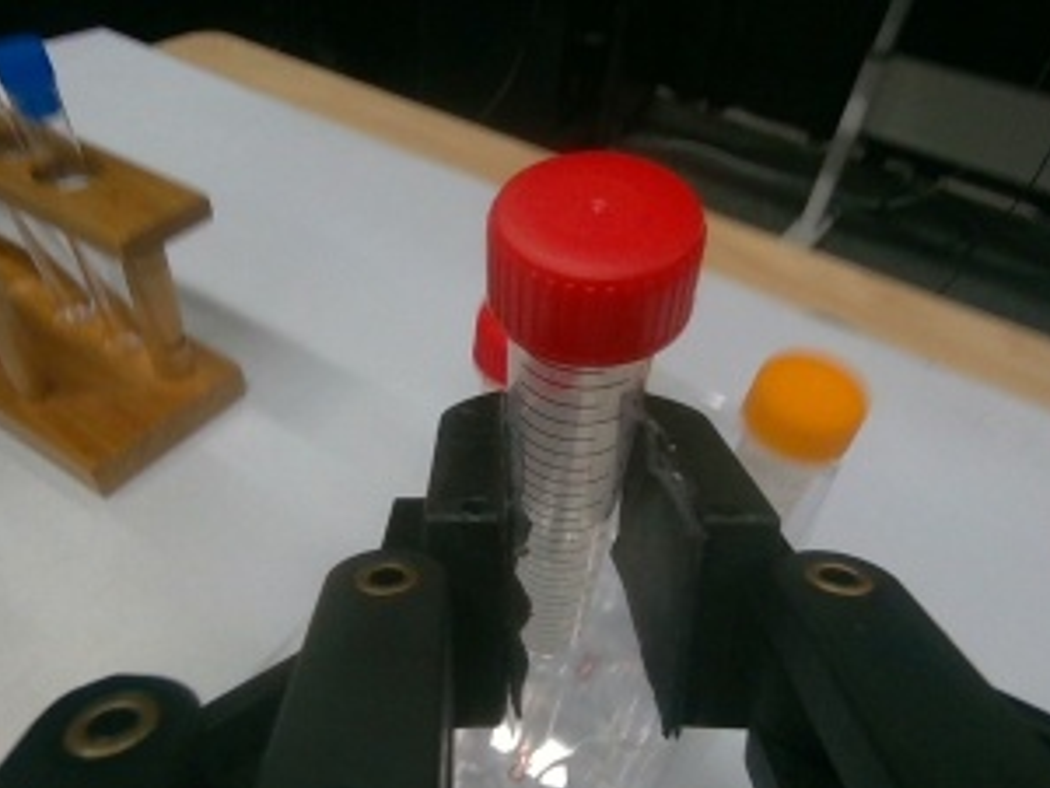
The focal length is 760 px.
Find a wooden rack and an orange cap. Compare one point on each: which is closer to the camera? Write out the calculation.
Wooden rack: at (99, 383), depth ~ 27.7 cm
Orange cap: at (806, 411), depth ~ 13.8 cm
Comparison: 13.8 < 27.7
Answer: orange cap
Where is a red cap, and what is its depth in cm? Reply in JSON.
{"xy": [593, 218], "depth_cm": 5.9}
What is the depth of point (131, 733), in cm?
5.5
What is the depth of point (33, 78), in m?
0.226
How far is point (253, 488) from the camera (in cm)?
26.7
